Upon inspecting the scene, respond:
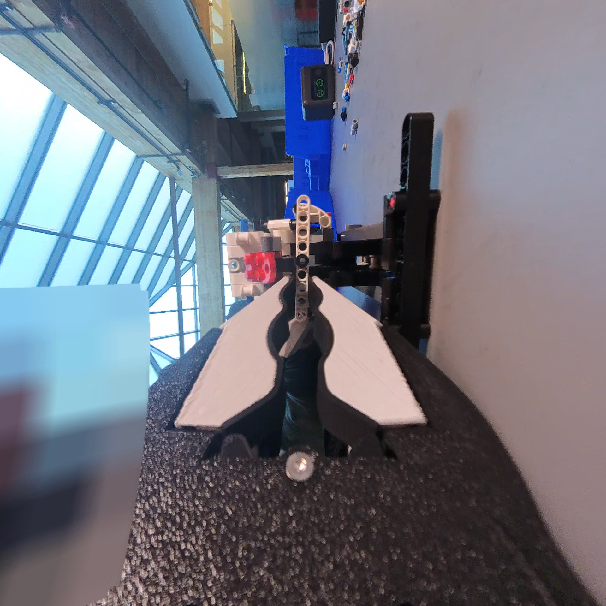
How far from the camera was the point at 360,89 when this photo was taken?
0.732ft

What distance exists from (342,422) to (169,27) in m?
5.891

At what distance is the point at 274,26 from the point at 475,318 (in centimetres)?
575.2

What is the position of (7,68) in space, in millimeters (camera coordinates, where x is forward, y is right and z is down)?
(3001, -3486, -2774)

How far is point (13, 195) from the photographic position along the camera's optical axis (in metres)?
3.532

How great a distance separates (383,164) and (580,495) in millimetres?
168

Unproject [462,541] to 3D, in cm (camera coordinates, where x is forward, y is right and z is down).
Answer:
(4.2, 2.6, 4.0)

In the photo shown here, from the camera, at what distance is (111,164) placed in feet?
15.534

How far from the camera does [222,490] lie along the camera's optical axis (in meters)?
0.048

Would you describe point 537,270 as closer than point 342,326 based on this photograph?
Yes

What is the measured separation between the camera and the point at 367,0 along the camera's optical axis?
0.189 m

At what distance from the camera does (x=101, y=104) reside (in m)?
3.452

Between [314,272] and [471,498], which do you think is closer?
[471,498]

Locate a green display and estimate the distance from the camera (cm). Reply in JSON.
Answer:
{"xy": [317, 88], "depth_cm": 45.7}

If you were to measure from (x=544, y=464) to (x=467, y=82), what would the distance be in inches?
3.78

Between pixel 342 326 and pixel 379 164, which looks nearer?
pixel 342 326

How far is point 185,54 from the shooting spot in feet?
13.822

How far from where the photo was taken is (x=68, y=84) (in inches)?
124.04
